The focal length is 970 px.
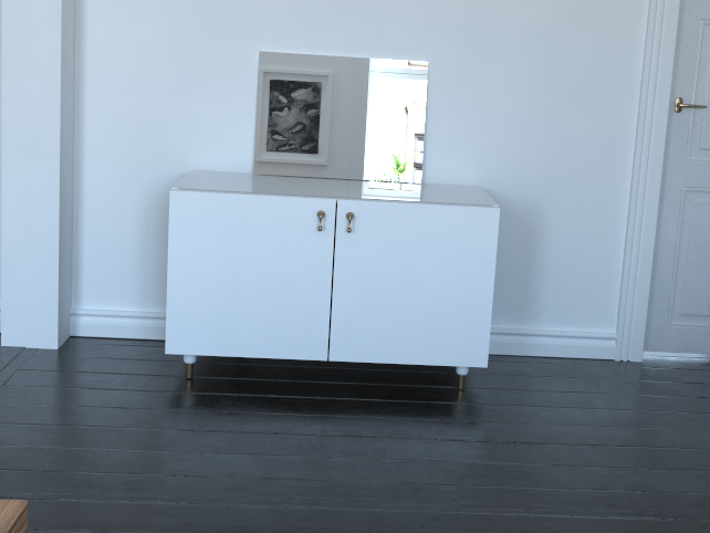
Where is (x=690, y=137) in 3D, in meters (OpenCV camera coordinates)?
(1.45, -0.55, 4.12)

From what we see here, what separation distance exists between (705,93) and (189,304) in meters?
2.33

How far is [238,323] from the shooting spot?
3637 millimetres

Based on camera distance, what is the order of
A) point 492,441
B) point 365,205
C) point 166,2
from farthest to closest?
point 166,2 → point 365,205 → point 492,441

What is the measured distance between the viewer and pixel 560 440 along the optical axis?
334cm

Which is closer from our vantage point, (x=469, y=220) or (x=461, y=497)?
(x=461, y=497)

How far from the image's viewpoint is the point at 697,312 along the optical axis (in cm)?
429

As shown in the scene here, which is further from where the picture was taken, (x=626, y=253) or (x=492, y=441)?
(x=626, y=253)

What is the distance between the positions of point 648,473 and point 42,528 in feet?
5.95

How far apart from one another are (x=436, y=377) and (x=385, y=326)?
406 mm

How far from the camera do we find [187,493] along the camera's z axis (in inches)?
112

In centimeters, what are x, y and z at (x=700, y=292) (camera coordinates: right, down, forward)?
(153, 12, 427)

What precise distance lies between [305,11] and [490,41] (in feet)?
2.53

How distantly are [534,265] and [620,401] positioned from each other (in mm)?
723

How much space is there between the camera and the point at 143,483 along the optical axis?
9.48 feet

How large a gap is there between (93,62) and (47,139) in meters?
0.38

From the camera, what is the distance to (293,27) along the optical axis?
12.9 ft

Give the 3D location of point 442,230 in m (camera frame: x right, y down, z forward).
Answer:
(0.32, -0.13, 3.57)

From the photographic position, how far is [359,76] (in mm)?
3975

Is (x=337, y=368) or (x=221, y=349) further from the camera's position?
(x=337, y=368)

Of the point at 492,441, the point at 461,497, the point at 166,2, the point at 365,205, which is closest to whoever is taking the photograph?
the point at 461,497

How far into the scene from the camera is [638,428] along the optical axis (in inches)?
137

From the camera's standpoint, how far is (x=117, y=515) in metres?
2.70
